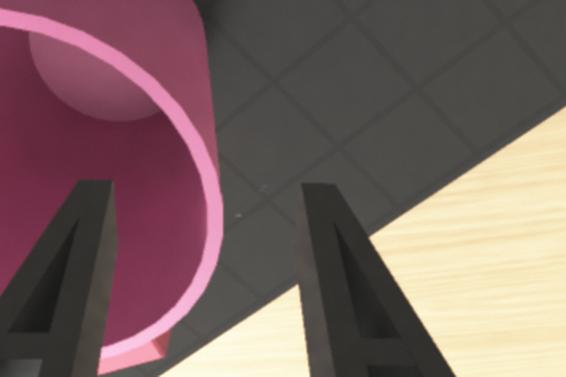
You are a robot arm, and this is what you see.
- With a tolerance of 3 cm, is the gripper pointed at the spot at pixel (194, 24)? True or false?
= true
- can u tell if the cup is left or right of gripper
= left
- Camera-to-cup range (centimetres)? Number only.
= 20.7
- how far left-right is the spot at pixel (390, 16) relative to the hand
I need it in centimetres.
= 5.5 right
- Would a 6 cm advance of the TCP along its approach vector fall short of the spot at pixel (106, 161)? True or false?
= true
- Q: lateral offset of the spot at pixel (106, 161) from the end effector's fingertips. I need it in centimetres.
= 3.2 left
- In gripper-forward terms, how far away is the spot at pixel (390, 16) from the tips (centimetres)? Number only.
= 11.8
